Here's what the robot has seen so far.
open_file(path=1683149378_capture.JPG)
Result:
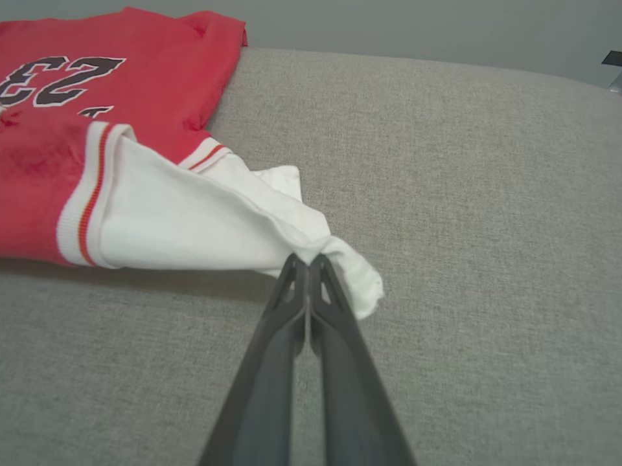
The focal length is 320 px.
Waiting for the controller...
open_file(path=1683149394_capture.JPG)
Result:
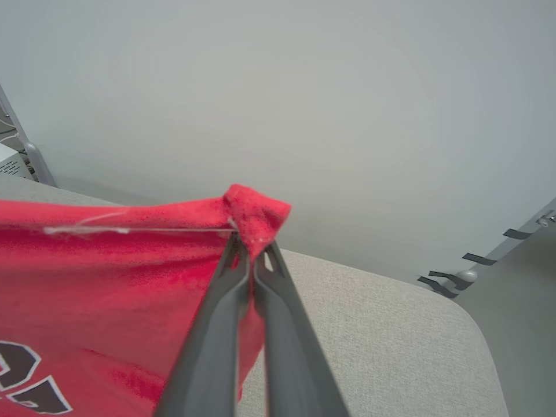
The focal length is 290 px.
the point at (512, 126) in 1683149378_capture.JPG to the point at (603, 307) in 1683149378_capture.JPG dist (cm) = 13.7
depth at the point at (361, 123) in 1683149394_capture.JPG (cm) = 49.6
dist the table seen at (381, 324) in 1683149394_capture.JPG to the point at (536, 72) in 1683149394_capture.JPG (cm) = 39.7
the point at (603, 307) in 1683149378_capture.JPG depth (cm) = 16.9
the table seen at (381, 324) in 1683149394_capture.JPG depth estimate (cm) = 41.1
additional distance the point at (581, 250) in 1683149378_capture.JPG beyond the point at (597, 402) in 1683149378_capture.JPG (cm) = 4.1
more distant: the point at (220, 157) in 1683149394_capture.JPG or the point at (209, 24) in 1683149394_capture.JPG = point at (220, 157) in 1683149394_capture.JPG
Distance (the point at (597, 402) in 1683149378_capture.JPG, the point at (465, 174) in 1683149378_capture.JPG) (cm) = 13.5
